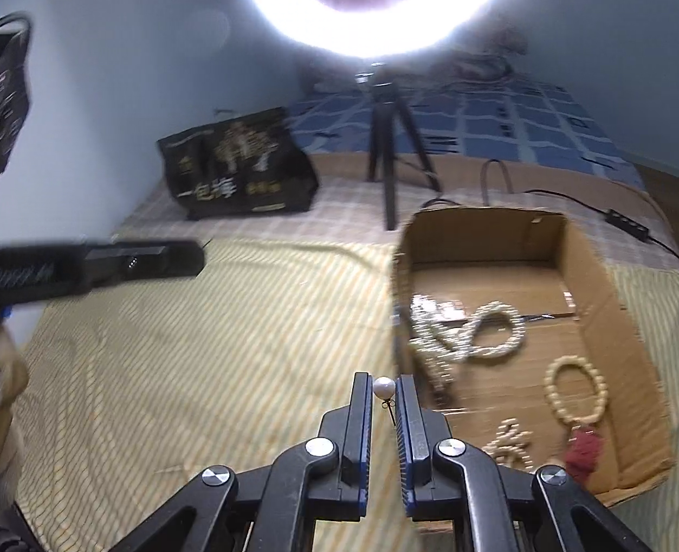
Can you tell me whether the spot at (257, 483) or the spot at (529, 296) is closer to the camera? Answer: the spot at (257, 483)
Depth of the spot at (450, 272) from the viewer? Roughly is fine. Answer: 318 mm
hey which is further back, the spot at (143, 340) or the spot at (217, 480) Answer: the spot at (143, 340)
Would the spot at (311, 237) be more than 600 mm from the camera in this shot? Return a boolean. Answer: false
